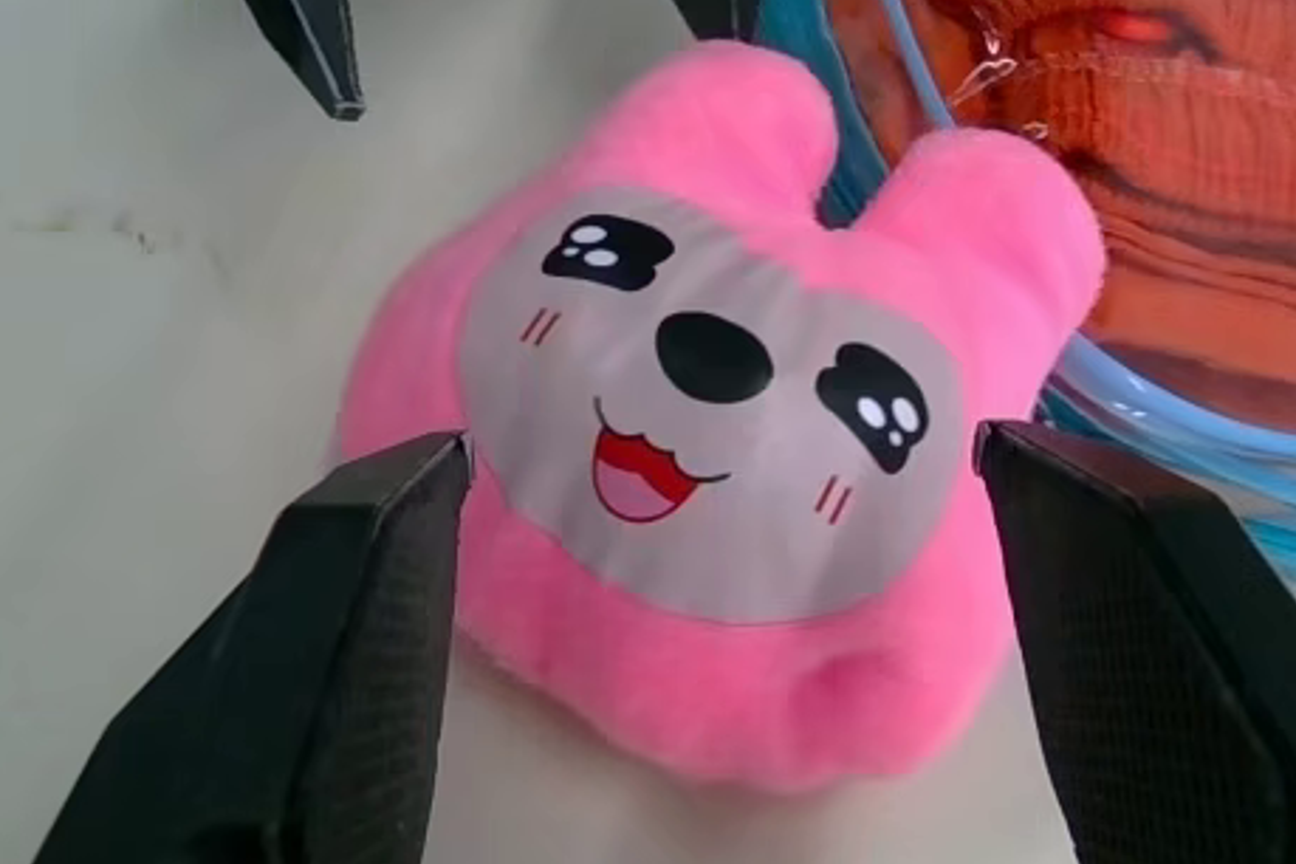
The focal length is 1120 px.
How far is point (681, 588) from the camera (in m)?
0.13
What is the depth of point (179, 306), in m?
0.19
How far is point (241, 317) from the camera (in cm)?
19.1
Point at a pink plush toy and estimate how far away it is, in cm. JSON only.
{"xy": [718, 396], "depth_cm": 12.6}
